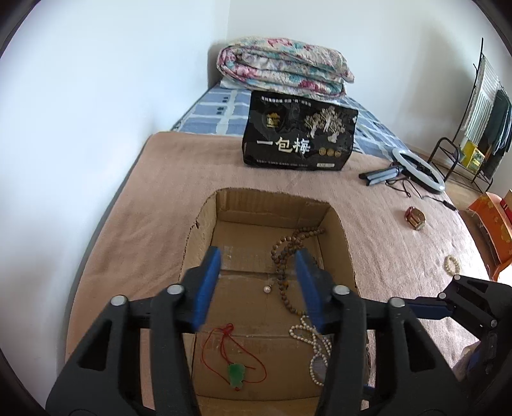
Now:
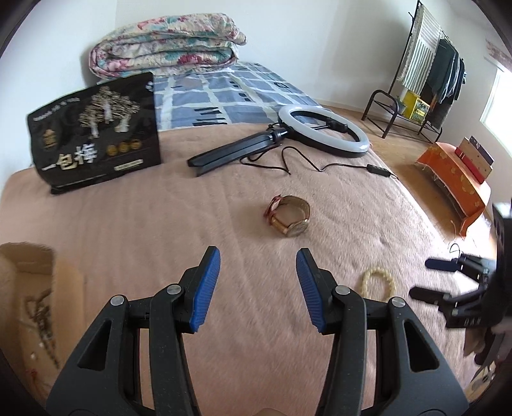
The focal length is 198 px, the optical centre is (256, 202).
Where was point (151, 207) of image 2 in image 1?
[349, 197]
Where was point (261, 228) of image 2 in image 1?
[404, 222]
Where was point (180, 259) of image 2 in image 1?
[376, 229]
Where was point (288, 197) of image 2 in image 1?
[414, 208]
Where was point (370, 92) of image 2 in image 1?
[436, 138]
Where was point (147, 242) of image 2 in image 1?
[355, 217]
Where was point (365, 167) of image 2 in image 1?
[442, 201]
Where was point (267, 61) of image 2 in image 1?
[358, 98]
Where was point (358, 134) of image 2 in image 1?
[437, 178]
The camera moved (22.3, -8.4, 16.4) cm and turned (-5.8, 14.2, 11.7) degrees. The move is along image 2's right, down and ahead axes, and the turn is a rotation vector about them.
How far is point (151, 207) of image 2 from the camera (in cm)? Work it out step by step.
In image 1: (349, 197)
Lens distortion: too large to triangulate
Depth: about 23.7 cm
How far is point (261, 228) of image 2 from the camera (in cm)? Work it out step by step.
In image 1: (404, 222)
Lens distortion: too large to triangulate
Depth: about 24.6 cm
